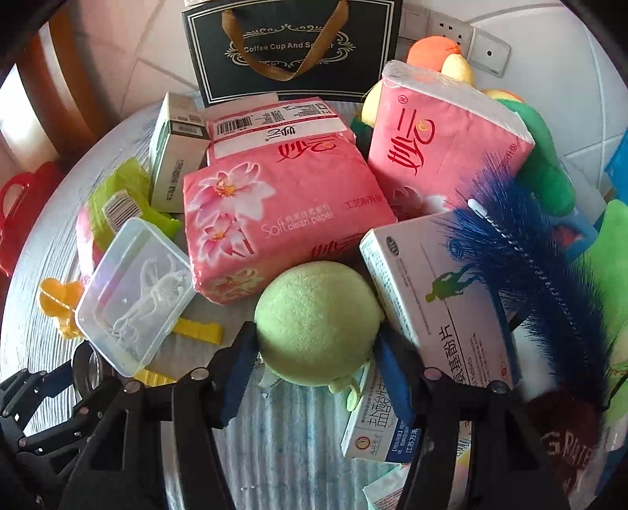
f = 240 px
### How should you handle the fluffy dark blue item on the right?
Grip it gently so that its soft, feathery strands aren't crushed or pulled out.

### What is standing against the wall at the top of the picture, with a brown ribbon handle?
A dark gift bag

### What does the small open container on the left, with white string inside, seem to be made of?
It seems to be made of translucent plastic.

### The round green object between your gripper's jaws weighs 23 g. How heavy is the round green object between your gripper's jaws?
23 g

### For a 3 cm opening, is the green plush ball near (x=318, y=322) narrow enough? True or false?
false

